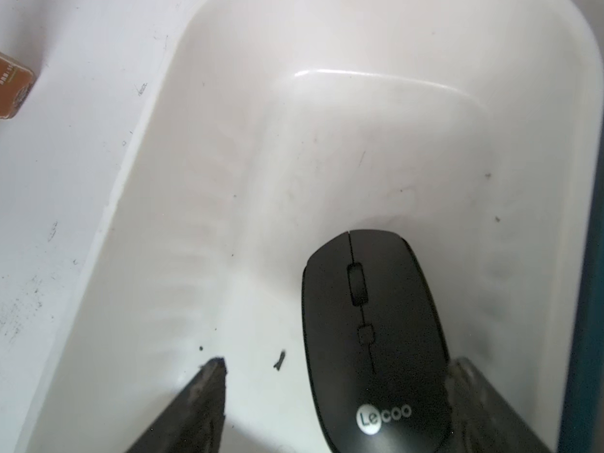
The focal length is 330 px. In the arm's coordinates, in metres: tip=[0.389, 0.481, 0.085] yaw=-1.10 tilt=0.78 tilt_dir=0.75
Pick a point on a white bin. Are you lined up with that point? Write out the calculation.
White bin: pixel (379, 28)
Going straight down, the gripper lands at: (363, 353)
Gap right in the picture: about 0.009 m
Gap up in the picture: about 0.140 m
Picture right, in the arm's axes = (cos(yaw), sin(yaw)) = (cos(-1.10), sin(-1.10)) = (0.454, -0.891)
Picture up, in the arm's axes = (-sin(yaw), cos(yaw)) = (0.891, 0.454)
Move = gap right * picture right + gap up * picture up = 0.009 * (0.454, -0.891) + 0.140 * (0.891, 0.454) = (0.129, 0.056) m
New position = tip + move = (0.389, 0.481) + (0.129, 0.056) = (0.518, 0.537) m
Distance to move = sqrt(0.129^2 + 0.056^2) = 0.141 m
Lined up (within 0.02 m)? 0.141 >= 0.02, so no
